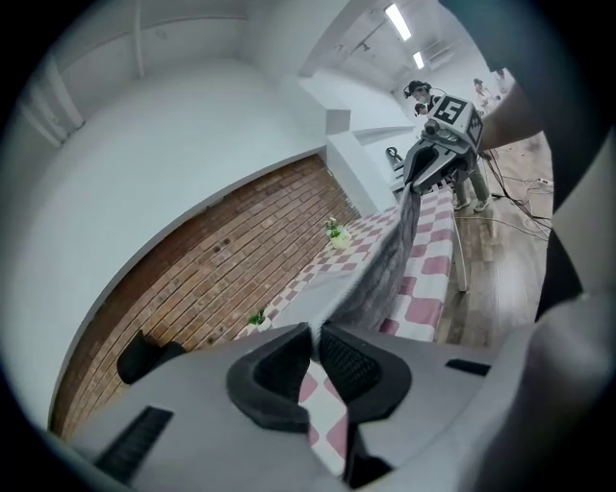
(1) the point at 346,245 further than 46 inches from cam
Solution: no
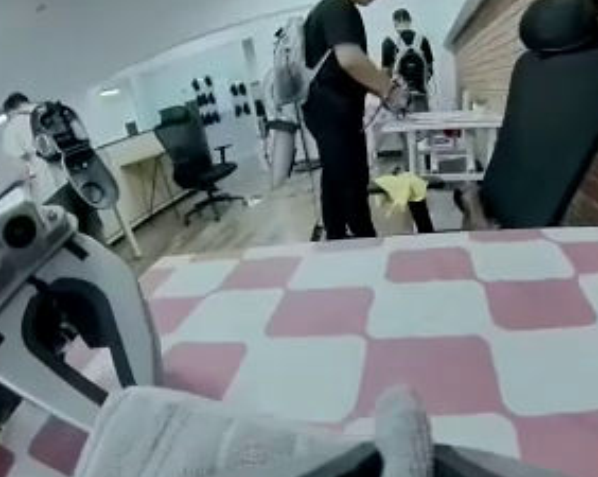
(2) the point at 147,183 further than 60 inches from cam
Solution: yes
